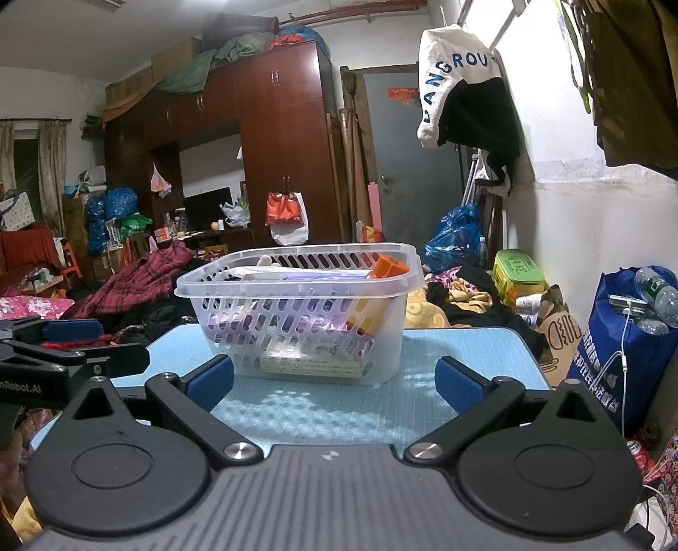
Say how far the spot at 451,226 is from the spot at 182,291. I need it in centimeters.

160

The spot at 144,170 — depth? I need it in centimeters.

273

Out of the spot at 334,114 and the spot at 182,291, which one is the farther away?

spot at 334,114

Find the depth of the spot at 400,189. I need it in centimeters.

265

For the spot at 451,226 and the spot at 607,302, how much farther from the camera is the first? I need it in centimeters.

120

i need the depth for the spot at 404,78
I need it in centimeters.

234

